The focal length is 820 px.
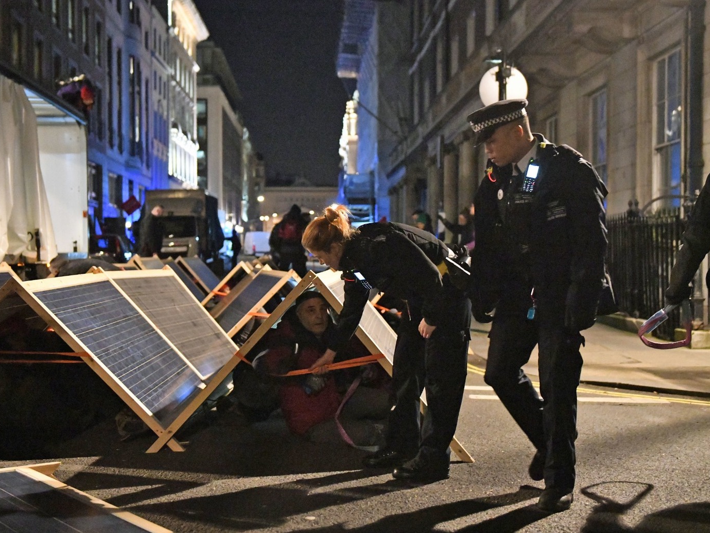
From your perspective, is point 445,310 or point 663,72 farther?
point 663,72

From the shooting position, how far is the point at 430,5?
35137mm

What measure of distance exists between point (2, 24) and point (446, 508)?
30059mm

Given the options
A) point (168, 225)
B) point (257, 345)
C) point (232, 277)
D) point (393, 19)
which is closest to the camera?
point (257, 345)

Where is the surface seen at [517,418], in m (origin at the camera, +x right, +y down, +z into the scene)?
(0.86, 0.81, 4.39)

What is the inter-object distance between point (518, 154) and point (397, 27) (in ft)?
168

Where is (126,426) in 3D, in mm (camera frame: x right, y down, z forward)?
(-1494, 1043, 5349)

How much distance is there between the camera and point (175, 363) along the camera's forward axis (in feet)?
19.7

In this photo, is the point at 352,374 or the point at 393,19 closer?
the point at 352,374

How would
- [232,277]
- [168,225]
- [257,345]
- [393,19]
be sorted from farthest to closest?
1. [393,19]
2. [168,225]
3. [232,277]
4. [257,345]

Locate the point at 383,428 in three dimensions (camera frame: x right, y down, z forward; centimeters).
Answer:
(18, 104, 526)

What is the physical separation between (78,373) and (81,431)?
0.39 m

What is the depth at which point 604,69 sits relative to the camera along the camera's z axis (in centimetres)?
1675

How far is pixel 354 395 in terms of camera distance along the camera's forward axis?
5446 millimetres

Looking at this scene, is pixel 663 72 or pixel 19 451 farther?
pixel 663 72

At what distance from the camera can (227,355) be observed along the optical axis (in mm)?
7186

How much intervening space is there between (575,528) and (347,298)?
1.65m

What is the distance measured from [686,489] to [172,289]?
4566 mm

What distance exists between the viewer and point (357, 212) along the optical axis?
5707 centimetres

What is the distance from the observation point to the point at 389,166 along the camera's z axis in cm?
5241

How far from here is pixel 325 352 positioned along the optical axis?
15.6 ft

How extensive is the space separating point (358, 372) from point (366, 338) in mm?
647

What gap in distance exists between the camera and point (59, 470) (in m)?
4.63
